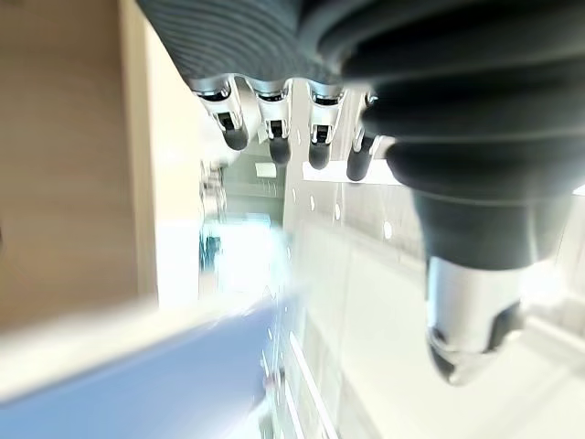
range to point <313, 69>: 80 millimetres
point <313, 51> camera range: 65 millimetres
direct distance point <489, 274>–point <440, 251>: 11 millimetres
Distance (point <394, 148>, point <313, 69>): 35 millimetres
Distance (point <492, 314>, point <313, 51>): 73 millimetres
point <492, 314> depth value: 68 millimetres
